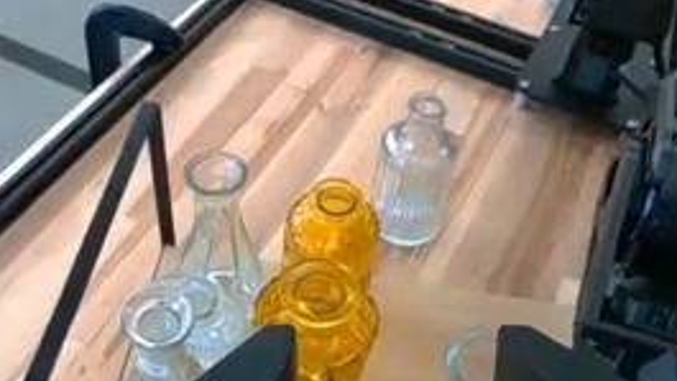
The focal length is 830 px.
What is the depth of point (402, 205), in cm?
66.1
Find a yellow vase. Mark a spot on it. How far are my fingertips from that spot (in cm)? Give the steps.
Where the fingertips would meet: pixel (409, 363), depth ≈ 11.0 cm
Yellow vase: pixel (330, 233), depth ≈ 51.0 cm
Ahead = object depth - fingertip depth = 51.0 - 11.0 = 40.0 cm
Right of the fingertips ≈ -1.1 cm
Down from the fingertips ≈ -1.0 cm
Distance = sqrt(ahead^2 + right^2 + down^2) = sqrt(40.0^2 + (-1.1)^2 + (-1.0)^2) = 40.0 cm
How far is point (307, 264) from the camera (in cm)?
48.6
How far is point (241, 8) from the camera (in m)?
0.89
